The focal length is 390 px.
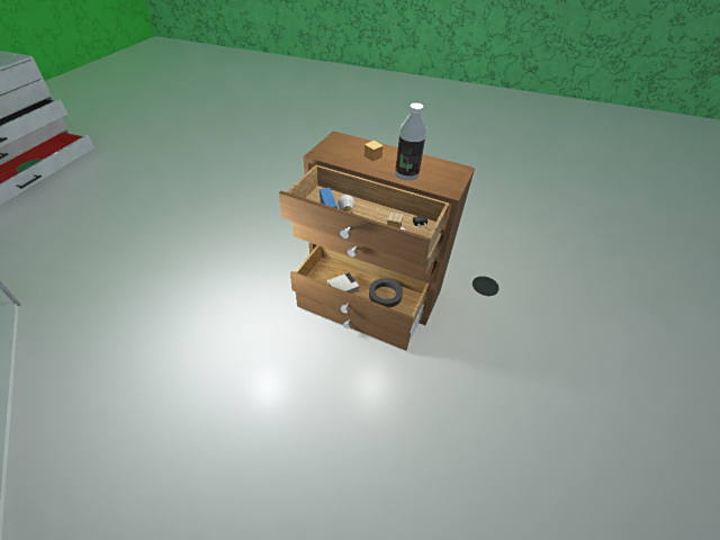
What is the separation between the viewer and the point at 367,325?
4.303 ft

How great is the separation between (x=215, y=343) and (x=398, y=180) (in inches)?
31.57

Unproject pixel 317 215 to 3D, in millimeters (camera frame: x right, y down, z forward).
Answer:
(-111, -144, 1043)

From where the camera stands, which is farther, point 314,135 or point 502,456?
point 314,135

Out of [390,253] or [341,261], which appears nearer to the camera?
[390,253]

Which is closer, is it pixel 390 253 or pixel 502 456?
pixel 390 253

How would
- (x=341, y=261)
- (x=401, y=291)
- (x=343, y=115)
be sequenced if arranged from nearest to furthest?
1. (x=401, y=291)
2. (x=341, y=261)
3. (x=343, y=115)

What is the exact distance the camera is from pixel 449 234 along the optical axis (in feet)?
3.641

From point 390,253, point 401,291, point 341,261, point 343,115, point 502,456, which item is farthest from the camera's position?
point 343,115

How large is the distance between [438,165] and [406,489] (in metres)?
0.891

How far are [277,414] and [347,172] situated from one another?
0.730m

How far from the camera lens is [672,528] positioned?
0.992 metres

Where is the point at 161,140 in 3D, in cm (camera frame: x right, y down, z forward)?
(-114.3, -74.8, 227.2)

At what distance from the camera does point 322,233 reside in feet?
3.776

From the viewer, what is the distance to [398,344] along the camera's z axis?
51.35 inches

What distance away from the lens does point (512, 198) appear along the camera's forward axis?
2004 millimetres

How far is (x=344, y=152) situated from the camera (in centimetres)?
118.3

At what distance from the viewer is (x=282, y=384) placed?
122.4 cm

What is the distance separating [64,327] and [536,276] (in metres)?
1.749

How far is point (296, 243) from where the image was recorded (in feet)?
5.544

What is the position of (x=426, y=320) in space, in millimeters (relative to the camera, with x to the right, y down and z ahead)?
(235, 176, 1385)

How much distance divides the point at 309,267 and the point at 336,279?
0.377 ft

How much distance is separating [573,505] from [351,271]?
3.031 feet
